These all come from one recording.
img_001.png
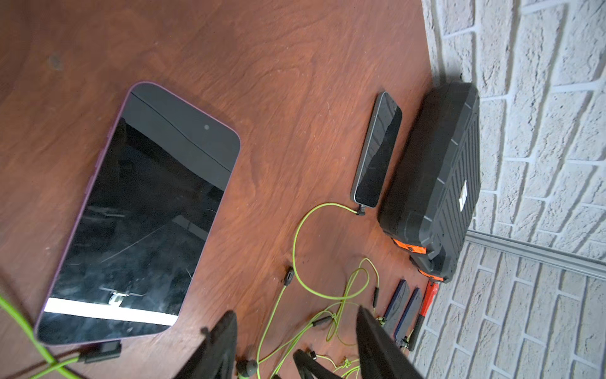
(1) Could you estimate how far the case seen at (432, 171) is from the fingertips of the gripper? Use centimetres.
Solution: about 32.4cm
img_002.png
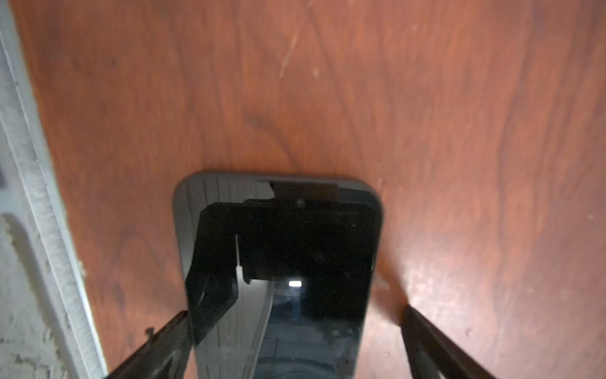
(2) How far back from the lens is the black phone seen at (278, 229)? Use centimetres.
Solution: about 7.9cm
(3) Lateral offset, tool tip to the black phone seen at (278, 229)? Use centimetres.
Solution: 0.8cm left
